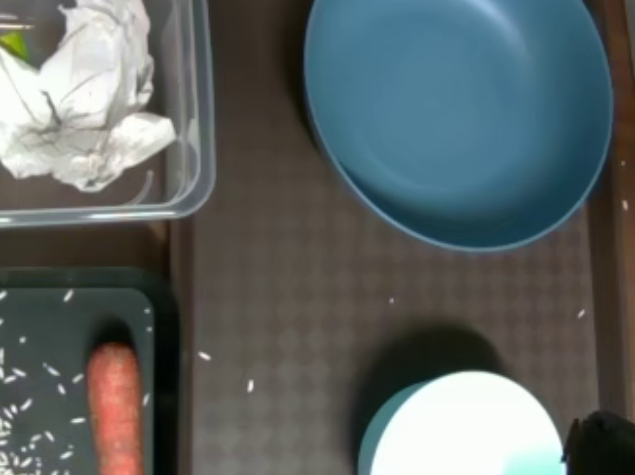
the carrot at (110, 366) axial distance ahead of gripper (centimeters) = 18.6
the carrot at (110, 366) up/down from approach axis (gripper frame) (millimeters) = down: 134
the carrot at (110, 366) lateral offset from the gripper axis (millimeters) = left: 82
